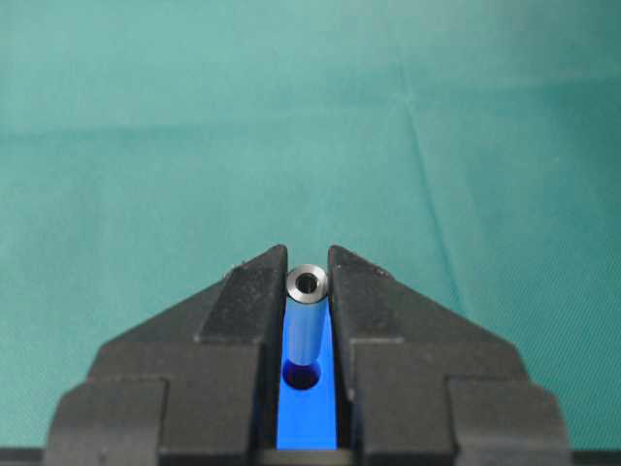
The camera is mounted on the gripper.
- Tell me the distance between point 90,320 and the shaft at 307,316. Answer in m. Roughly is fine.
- roughly 0.15 meters
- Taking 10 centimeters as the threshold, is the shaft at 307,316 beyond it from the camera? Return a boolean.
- true
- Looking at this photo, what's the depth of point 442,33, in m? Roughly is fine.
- The depth is 0.37 meters.
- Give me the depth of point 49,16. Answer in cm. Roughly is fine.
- About 37 centimeters.
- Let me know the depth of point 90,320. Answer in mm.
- About 274 millimeters from the camera.
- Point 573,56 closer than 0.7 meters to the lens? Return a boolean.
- true
